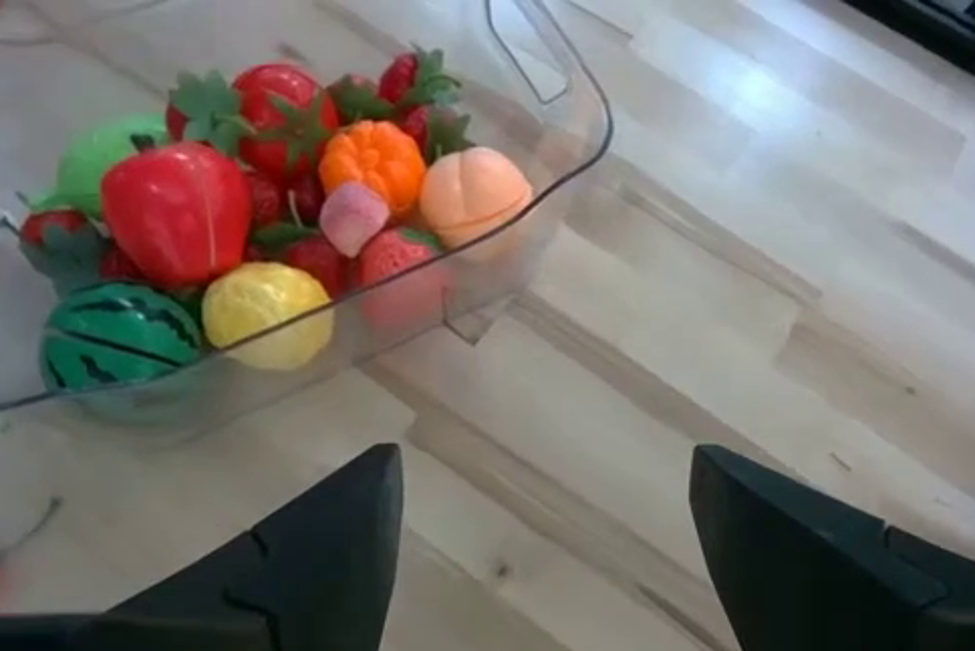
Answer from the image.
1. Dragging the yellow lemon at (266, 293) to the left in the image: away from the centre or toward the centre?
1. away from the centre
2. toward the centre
1.
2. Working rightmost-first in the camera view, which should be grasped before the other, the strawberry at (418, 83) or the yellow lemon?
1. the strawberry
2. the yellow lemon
1.
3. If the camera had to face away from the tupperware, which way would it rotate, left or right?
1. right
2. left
1.
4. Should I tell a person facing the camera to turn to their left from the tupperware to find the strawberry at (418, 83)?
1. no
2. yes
2.
